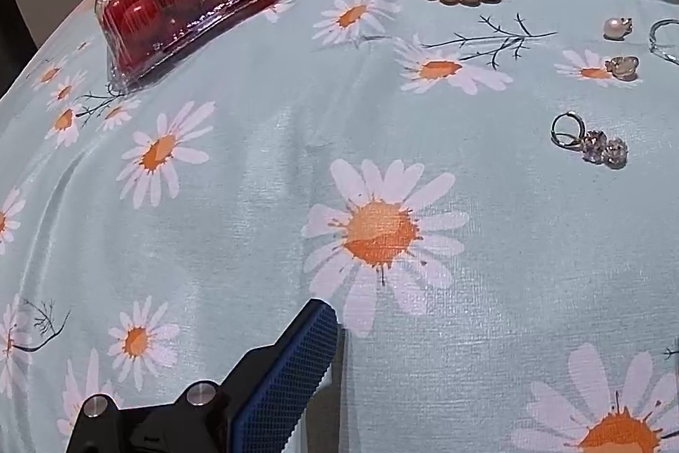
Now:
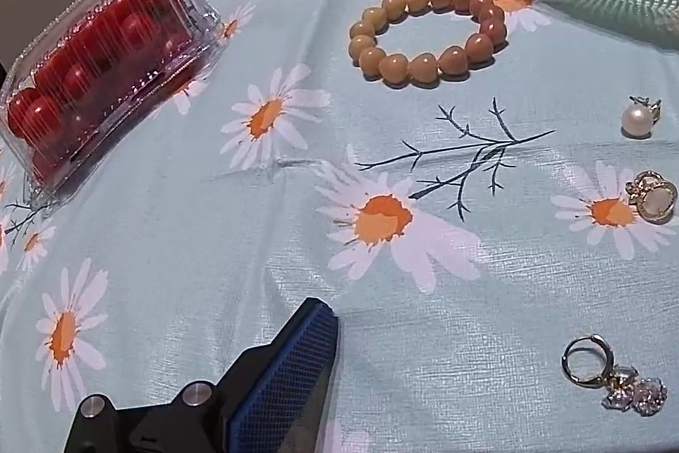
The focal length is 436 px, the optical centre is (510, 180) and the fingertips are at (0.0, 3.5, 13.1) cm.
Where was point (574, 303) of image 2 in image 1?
[566, 106]
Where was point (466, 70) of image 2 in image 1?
out of view
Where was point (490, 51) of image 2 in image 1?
out of view
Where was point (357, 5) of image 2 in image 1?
out of view
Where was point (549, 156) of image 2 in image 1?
[553, 45]
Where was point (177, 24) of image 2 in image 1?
out of view
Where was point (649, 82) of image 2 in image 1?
[626, 13]
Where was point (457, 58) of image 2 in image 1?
out of view
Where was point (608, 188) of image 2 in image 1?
[593, 62]
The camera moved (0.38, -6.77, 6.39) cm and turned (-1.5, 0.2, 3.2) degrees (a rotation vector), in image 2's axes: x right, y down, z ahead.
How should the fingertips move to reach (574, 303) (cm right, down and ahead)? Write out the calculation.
Match in image 1: (566, 106)
Lens distortion: small
Without the rotation = (566, 106) rotated by (1.5, -0.2, -3.2) degrees = (560, 91)
Parallax in y = 91 - 303 = -212 px
Pixels from centre = 91 - 180 = -89 px
Depth = (focal length * move down - pixels from centre * move ahead) / parallax = (436 * (-6.77) - (-89) * 6.39) / (-212) = (-2951.72 - (-568.71)) / (-212) = -2383.01 / (-212) = 11.2 cm
Right of the camera: about 1.7 cm
Down from the camera: about 3.3 cm
Offset = (right, down, depth) - fingertips = (1.7, 3.3, 11.2) - (0.0, 3.5, 13.1) = (1.7, -0.2, -1.9) cm
Would the fingertips close on that exact spot? yes
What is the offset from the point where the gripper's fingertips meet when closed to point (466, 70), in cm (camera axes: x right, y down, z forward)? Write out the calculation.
Match in image 1: out of view, so can't triangulate
Depth: about 17.3 cm
Right of the camera = (x - centre x) * depth / focal length = (466 - 510) * 17.3 / 436 = -1.7 cm
Down from the camera = (y - centre y) * depth / focal length = (70 - 180) * 17.3 / 436 = -4.4 cm
Offset = (right, down, depth) - fingertips = (-1.7, -4.4, 17.3) - (0.0, 3.5, 13.1) = (-1.7, -7.9, 4.2) cm
Would the fingertips close on that exact spot? no
